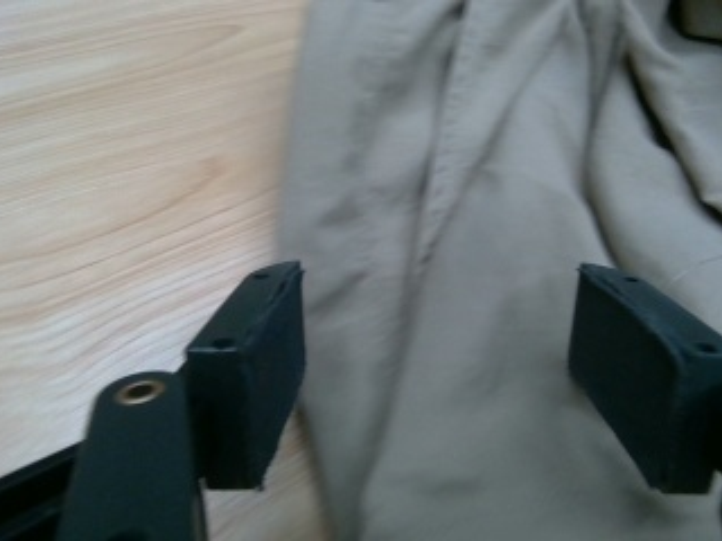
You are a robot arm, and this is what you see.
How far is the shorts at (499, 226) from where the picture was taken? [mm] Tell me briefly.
From where the picture was taken, the shorts at (499, 226) is about 123mm away.
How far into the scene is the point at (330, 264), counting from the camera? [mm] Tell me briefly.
The range from the camera to the point at (330, 264) is 113mm.
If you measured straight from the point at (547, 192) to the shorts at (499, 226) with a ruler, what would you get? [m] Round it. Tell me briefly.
As the crow flies, the point at (547, 192) to the shorts at (499, 226) is 0.02m.
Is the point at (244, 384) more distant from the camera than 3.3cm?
Yes.
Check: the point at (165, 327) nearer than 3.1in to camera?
No.
